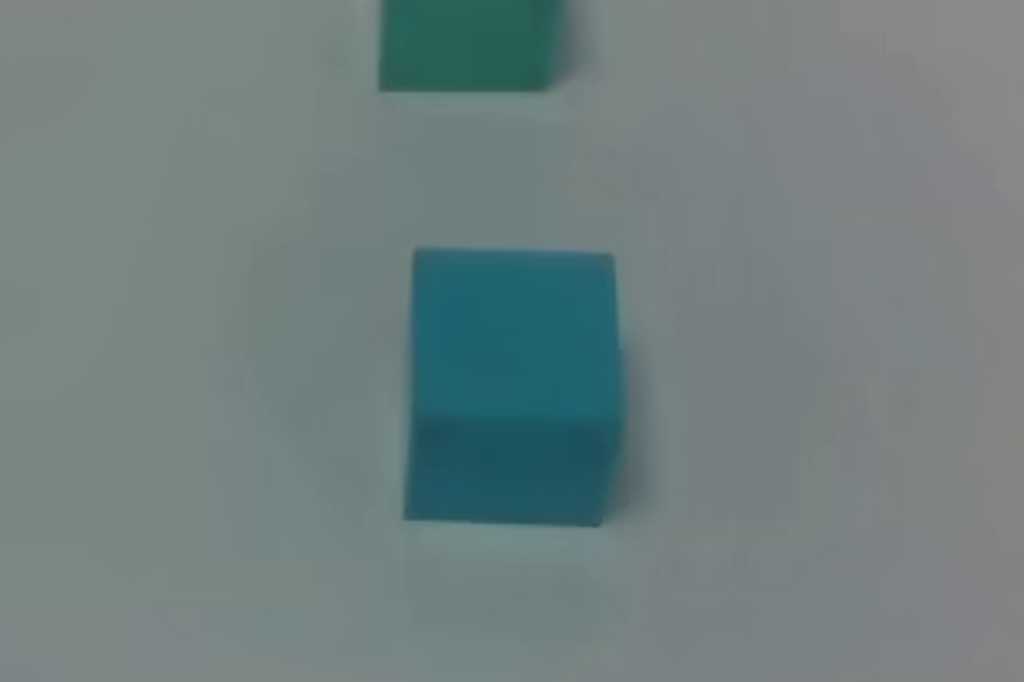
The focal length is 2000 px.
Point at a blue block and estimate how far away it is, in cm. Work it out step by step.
Pixel: (518, 367)
Edges: (512, 520), (521, 250)
Apparent span = √((521 − 512)² + (520 − 250)²) = 270 px
True span ≈ 5.3 cm
Depth = focal length × true span / apparent span = 2000 × 5.3 / 270 = 39.3 cm
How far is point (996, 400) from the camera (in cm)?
41.8
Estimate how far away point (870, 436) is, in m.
0.413
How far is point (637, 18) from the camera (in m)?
0.487
